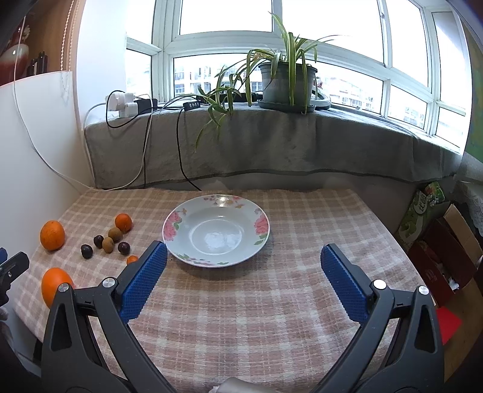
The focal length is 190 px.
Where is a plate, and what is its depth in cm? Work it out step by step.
Location: (210, 231)
Edges: (162, 234), (269, 227)
Apparent size = sqrt((269 - 162)^2 + (234 - 227)^2) = 107 px
Physical size ≈ 17.5 cm
Depth = focal length * physical size / apparent size = 190 * 17.5 / 107 = 31.1 cm
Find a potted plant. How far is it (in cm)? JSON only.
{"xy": [282, 88], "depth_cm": 37.2}
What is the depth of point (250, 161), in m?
0.451
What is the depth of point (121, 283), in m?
0.062
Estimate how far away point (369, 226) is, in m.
0.329
